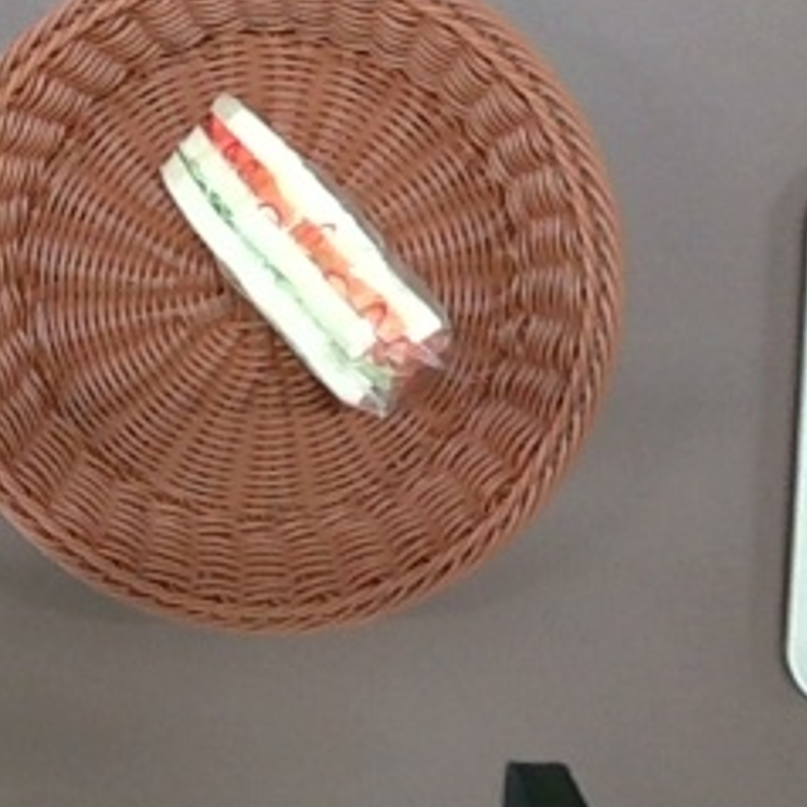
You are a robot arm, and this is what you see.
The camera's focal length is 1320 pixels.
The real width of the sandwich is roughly 52 mm.
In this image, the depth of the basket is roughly 595 mm.
